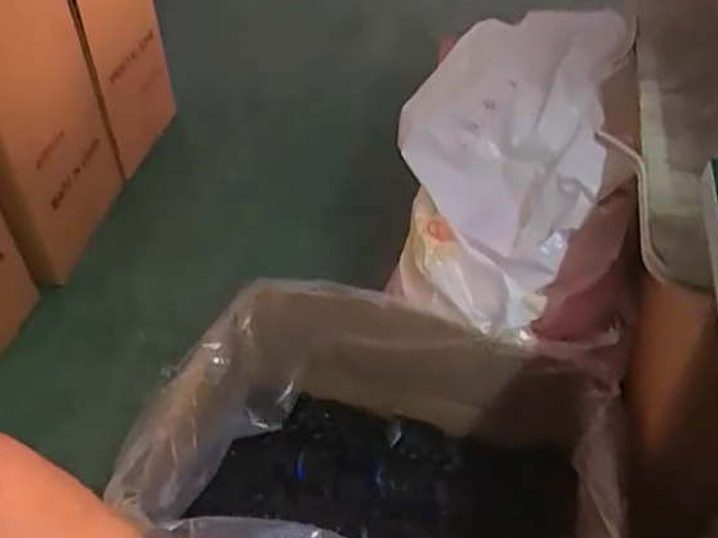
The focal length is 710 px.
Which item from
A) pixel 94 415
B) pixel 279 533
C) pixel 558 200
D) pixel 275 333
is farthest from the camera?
pixel 94 415

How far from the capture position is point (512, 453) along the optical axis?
98.0 centimetres

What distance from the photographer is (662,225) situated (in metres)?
0.680

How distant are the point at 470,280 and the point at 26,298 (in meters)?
0.966

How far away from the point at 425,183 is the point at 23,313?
94.8 centimetres

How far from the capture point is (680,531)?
89.9 cm

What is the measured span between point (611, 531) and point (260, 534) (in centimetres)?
33.9

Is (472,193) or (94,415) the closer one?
(472,193)

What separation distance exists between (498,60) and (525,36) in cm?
6.1

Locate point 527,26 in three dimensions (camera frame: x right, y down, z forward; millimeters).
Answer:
(241, -350, 1053)

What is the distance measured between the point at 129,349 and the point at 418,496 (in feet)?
2.723

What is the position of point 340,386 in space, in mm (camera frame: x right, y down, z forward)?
(-29, 180, 1086)

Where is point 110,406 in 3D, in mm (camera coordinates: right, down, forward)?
(-539, 299, 1489)

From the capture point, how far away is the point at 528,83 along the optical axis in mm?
986

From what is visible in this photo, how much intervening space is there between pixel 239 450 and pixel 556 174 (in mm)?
580

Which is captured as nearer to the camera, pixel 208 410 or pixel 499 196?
pixel 208 410

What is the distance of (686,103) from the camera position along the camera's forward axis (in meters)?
0.842

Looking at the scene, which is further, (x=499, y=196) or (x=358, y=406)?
(x=358, y=406)

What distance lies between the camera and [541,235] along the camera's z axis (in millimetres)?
930

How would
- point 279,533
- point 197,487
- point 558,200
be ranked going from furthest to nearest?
1. point 558,200
2. point 197,487
3. point 279,533

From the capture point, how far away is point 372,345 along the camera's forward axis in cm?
99.8

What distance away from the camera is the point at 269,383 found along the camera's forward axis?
1090 millimetres

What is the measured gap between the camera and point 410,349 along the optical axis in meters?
0.971
